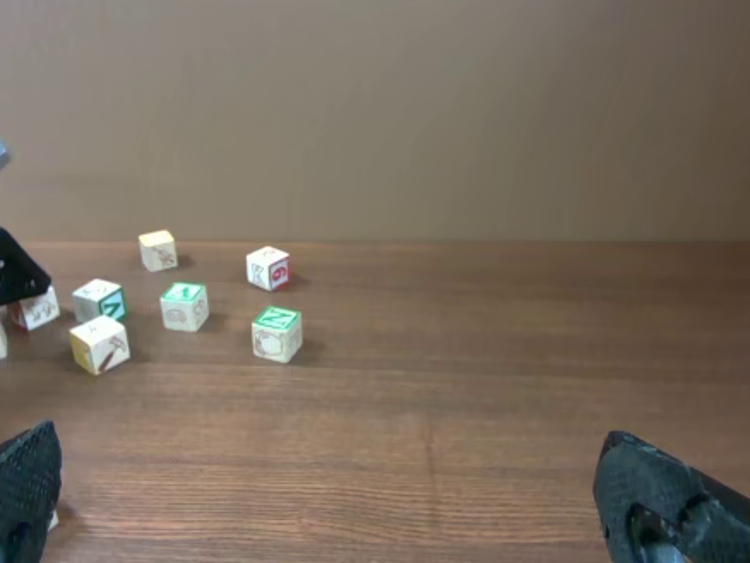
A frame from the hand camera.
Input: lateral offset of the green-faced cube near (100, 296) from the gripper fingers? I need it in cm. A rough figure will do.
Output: 19 cm left
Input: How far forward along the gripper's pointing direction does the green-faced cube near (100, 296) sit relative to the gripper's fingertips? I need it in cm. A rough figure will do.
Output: Approximately 33 cm
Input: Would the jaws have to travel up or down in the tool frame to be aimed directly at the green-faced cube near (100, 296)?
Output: Down
